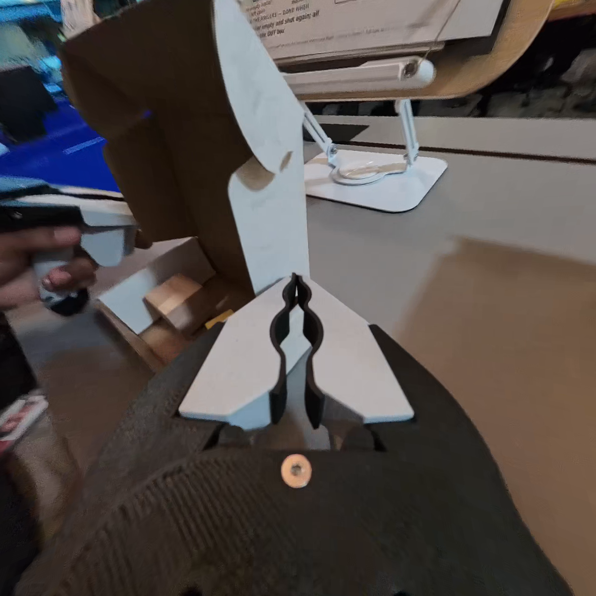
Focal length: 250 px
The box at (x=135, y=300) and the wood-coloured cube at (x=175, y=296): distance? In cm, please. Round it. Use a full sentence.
The box at (x=135, y=300) and the wood-coloured cube at (x=175, y=296) sit about 4 cm from each other.
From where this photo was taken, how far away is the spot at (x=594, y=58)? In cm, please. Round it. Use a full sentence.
From the viewpoint of this photo, the spot at (x=594, y=58) is 283 cm away.
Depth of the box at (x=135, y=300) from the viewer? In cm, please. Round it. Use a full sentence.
Along the camera's viewing axis, the box at (x=135, y=300) is 23 cm out.
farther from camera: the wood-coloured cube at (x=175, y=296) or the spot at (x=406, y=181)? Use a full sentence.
Out of the wood-coloured cube at (x=175, y=296) and the spot at (x=406, y=181), the one further from the camera is the spot at (x=406, y=181).
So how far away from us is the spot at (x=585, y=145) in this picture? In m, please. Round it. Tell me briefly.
The spot at (x=585, y=145) sits 0.36 m from the camera.
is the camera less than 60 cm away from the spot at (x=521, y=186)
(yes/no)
yes
